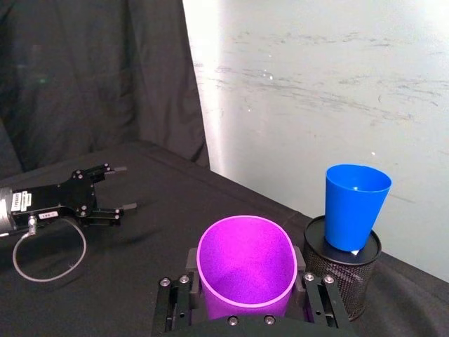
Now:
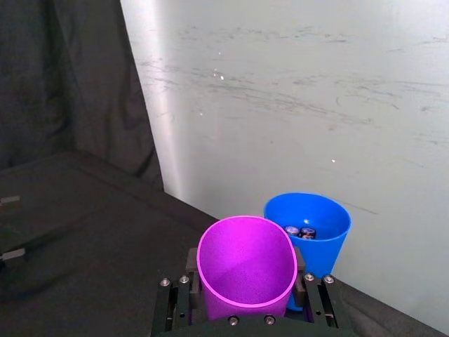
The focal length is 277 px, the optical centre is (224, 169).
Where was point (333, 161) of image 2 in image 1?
[373, 153]
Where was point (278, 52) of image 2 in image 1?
[325, 55]
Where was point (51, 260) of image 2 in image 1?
[139, 222]
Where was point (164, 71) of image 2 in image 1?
[216, 71]
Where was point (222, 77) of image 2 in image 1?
[271, 77]
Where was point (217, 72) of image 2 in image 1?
[267, 73]
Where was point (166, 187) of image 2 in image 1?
hidden
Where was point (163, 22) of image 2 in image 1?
[219, 27]
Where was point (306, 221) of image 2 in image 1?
[355, 188]
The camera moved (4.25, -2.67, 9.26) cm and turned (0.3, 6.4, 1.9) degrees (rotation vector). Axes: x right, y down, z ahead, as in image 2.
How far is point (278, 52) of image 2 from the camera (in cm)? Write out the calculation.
Same point in image 1: (325, 55)
Lens distortion: small
Corrected for the turn = (325, 55) rotated by (-0.3, -6.4, -1.9) degrees = (287, 58)
Parallax in x = 287 - 278 = 9 px, too small to triangulate
Depth by eye ~ 58.8 cm
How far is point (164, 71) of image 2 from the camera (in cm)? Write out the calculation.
Same point in image 1: (216, 71)
Lens distortion: small
Corrected for the turn = (216, 71) rotated by (-0.3, -6.4, -1.9) degrees = (182, 72)
Parallax in x = 182 - 164 = 18 px
Pixels from centre = 182 - 224 = -42 px
Depth = (focal length * move right - pixels from centre * move ahead) / parallax = (277 * 4.25 - (-42) * 9.26) / 18 = (1177.25 - (-388.92)) / 18 = 1566.17 / 18 = 87.0 cm
